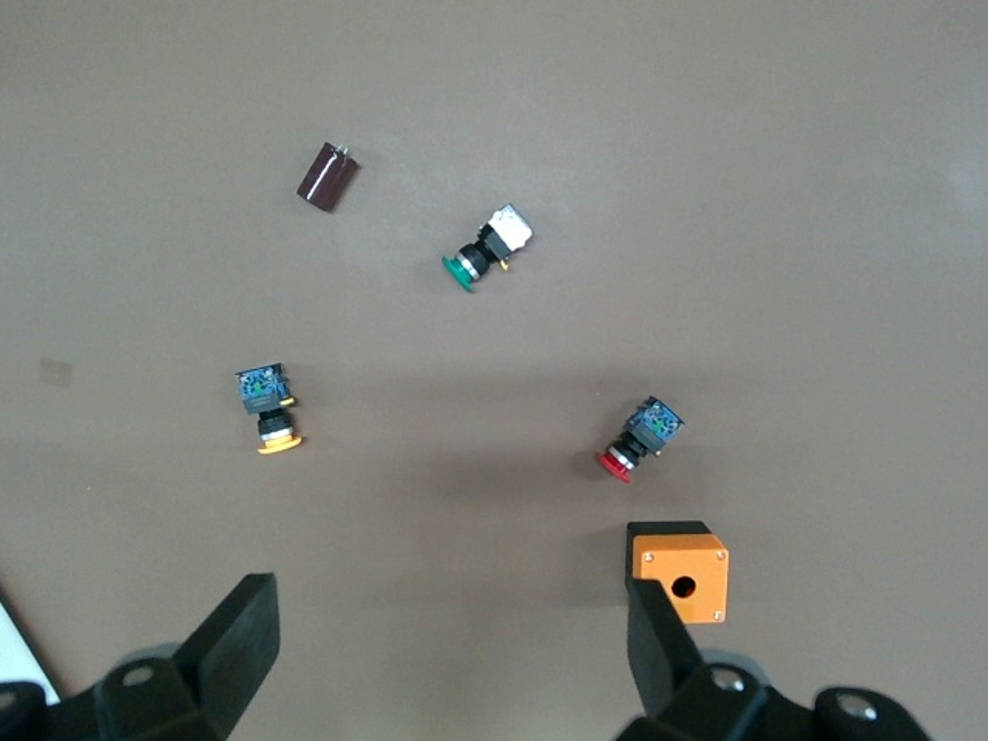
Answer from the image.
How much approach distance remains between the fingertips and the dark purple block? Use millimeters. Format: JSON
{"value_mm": 366}
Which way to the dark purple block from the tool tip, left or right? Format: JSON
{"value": "left"}
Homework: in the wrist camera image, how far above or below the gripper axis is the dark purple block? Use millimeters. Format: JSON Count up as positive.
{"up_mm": 184}
